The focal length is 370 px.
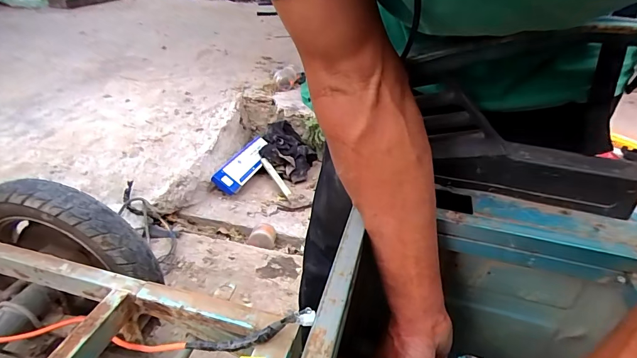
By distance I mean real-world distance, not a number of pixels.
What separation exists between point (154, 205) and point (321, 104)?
1.06m

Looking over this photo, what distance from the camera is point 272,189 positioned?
149.1 centimetres

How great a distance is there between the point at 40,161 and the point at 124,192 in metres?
0.41

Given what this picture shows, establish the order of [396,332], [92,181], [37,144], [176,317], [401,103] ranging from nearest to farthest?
[401,103] < [396,332] < [176,317] < [92,181] < [37,144]

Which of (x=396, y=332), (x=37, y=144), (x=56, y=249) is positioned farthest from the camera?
(x=37, y=144)

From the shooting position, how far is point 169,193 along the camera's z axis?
1277 millimetres

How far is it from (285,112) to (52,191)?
1.15 m

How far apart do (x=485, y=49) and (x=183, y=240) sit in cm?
107.3

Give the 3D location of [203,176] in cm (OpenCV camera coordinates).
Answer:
(-43.1, -0.8, 139.7)

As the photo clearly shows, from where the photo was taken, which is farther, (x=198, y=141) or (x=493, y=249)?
(x=198, y=141)

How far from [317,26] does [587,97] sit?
0.33 meters

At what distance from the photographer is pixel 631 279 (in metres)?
0.37

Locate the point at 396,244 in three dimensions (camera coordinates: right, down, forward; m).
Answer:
(0.075, 0.062, 0.359)

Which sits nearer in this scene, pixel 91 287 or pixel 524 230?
pixel 524 230

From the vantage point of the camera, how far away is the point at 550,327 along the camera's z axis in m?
0.45

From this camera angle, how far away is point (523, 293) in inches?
17.35

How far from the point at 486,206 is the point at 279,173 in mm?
1142

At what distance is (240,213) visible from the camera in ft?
4.33

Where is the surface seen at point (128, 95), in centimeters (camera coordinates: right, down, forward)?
(-93.5, -40.9, 183.9)

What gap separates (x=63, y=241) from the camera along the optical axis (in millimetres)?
781

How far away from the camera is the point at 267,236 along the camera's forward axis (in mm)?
1222

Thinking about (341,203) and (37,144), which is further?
(37,144)

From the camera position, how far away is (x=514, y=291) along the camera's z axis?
0.44 meters
